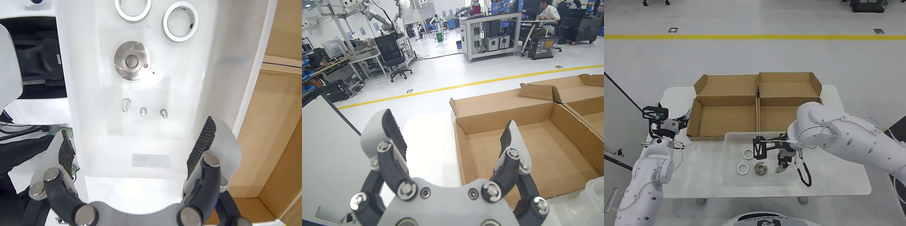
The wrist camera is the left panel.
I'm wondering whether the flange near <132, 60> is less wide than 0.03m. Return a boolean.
false
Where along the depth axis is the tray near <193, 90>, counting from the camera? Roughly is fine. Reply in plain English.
The tray near <193, 90> appears at a camera distance of 23cm.
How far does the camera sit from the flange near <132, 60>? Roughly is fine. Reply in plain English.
The distance from the camera to the flange near <132, 60> is 20cm.
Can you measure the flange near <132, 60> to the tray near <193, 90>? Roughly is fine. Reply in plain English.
The distance from the flange near <132, 60> to the tray near <193, 90> is 11cm.
